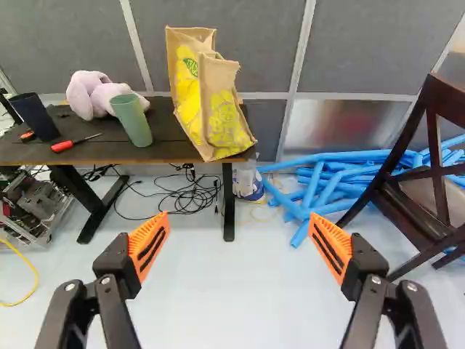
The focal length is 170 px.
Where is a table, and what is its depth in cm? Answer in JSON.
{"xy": [102, 152], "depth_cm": 62.5}
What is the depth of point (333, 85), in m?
1.050
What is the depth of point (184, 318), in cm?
79.3
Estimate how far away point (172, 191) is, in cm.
137.7
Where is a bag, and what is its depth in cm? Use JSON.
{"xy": [221, 117], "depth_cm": 48.1}
